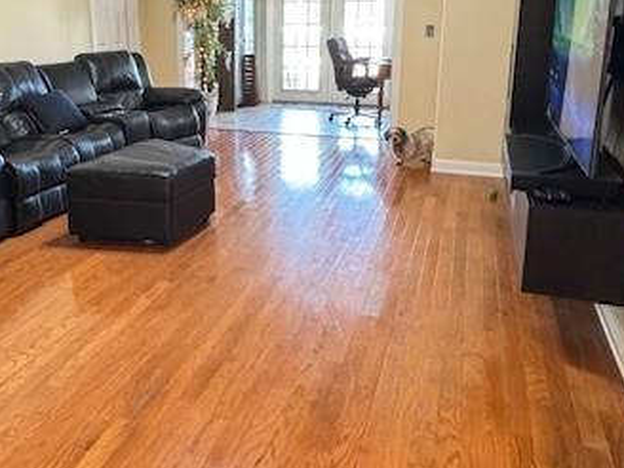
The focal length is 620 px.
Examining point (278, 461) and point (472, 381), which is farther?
point (472, 381)

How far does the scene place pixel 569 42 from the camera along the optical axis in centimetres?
297

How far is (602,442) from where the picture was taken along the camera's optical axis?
2236mm

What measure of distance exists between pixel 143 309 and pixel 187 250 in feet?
2.46

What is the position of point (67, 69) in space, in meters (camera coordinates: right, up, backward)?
(-2.13, 1.42, -5.02)

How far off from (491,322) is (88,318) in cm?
179

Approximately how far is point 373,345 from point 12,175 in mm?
2323

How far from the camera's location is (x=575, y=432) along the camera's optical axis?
2269 millimetres

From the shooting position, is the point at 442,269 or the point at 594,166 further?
the point at 442,269

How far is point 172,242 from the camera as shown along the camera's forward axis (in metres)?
3.55

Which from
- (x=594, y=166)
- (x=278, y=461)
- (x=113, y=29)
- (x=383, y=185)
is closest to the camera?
(x=278, y=461)

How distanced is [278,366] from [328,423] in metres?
0.37

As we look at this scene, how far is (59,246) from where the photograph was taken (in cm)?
354

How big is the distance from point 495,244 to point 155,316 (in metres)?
2.09

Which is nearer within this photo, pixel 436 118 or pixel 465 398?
pixel 465 398

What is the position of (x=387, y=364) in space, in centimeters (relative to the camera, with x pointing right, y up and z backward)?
(28, -50, -258)

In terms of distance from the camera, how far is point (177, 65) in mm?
6856

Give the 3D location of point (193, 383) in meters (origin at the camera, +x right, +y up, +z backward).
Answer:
(-0.45, -0.55, -2.36)

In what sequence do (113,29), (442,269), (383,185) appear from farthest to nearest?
1. (113,29)
2. (383,185)
3. (442,269)

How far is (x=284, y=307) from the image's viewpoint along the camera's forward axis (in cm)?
297

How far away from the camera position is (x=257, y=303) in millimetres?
2988

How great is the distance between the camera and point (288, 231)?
393 cm

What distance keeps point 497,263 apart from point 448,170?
2.00 meters
